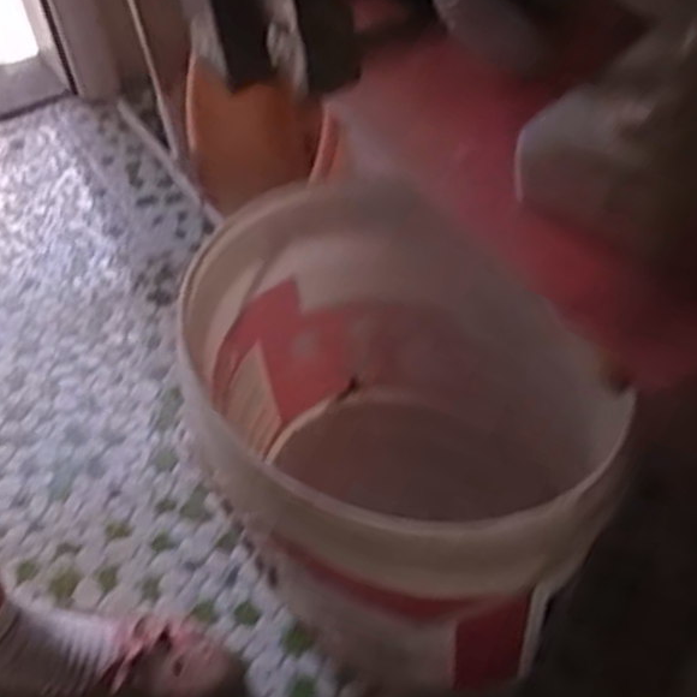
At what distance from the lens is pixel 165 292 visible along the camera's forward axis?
3.837ft

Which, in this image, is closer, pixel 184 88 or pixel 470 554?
pixel 470 554

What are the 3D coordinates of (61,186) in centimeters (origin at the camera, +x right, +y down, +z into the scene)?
(-40.8, -23.0, 135.2)

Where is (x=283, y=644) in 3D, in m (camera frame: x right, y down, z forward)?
(-0.057, 0.258, 0.806)

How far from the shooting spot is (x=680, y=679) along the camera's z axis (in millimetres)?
705

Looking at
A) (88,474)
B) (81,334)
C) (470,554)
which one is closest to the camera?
(470,554)

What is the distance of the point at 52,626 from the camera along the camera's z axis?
0.761 m

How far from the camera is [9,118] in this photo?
1.494 m

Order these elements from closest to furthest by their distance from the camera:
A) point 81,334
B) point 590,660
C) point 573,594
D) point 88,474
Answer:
point 590,660
point 573,594
point 88,474
point 81,334

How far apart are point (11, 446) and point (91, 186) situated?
0.475 meters

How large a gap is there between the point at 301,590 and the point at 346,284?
0.289 meters

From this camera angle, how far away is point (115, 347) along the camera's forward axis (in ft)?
3.574

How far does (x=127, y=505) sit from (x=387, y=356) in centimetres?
30.4

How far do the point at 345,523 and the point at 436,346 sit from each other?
1.336 ft

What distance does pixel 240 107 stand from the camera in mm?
1227

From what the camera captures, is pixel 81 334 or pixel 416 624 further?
pixel 81 334

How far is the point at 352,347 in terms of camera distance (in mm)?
903

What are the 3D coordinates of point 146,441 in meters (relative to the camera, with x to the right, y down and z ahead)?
(-0.215, 0.099, 0.994)

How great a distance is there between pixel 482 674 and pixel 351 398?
1.096ft

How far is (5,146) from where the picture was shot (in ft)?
4.637

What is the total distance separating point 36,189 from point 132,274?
0.850 feet

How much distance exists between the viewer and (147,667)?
74.5 centimetres

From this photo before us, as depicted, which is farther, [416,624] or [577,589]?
[577,589]
